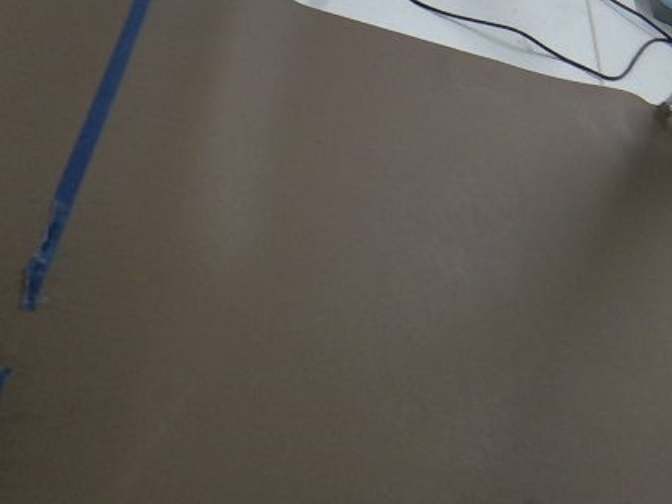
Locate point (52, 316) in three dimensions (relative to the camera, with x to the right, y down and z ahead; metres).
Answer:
(-0.125, 0.028, 0.327)

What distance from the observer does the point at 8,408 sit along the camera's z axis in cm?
30.1

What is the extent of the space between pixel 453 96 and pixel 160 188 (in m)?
0.205

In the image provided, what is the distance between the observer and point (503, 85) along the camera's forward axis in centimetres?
49.9

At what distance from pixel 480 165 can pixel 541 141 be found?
5.6 centimetres

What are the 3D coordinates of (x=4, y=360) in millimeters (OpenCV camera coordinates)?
(-138, 45, 310)

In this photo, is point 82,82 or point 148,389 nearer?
point 148,389

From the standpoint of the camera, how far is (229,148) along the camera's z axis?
0.404m

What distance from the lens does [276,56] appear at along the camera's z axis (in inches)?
17.76

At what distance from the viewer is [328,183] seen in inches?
16.22

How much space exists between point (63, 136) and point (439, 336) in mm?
217

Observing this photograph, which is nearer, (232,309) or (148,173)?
(232,309)

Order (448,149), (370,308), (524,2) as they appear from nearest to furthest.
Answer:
(370,308)
(448,149)
(524,2)

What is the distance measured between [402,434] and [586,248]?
17.5 centimetres

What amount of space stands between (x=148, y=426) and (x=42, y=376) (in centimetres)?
4.9

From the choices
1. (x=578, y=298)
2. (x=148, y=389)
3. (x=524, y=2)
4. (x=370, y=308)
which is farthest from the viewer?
(x=524, y=2)

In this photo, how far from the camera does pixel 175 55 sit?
0.428 metres

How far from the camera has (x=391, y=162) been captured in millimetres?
434

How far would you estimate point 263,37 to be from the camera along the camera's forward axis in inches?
17.99

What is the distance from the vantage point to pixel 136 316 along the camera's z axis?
338 mm

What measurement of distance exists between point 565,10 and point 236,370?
58.9 centimetres

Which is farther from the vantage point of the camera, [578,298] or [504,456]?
[578,298]

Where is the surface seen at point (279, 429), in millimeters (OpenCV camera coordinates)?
(-25, 78, 330)
